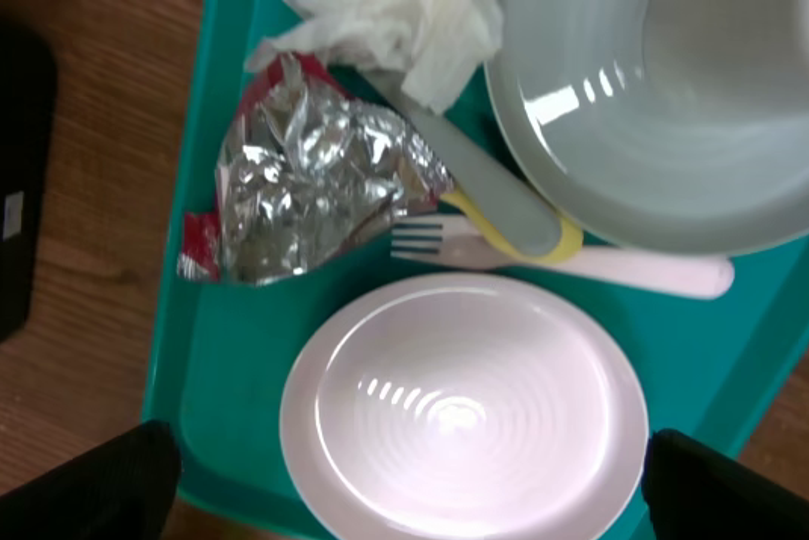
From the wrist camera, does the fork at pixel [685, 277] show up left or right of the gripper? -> right
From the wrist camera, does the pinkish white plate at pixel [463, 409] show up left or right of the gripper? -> right
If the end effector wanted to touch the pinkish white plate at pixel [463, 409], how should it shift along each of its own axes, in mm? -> 27 to the right / 109 down / 134 forward
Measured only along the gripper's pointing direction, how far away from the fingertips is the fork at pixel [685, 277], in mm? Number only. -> 132
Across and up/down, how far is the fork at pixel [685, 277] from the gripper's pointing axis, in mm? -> 127 to the right / 29 down
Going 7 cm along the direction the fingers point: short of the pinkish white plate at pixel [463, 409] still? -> yep
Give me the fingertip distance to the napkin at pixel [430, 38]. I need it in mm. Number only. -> 139
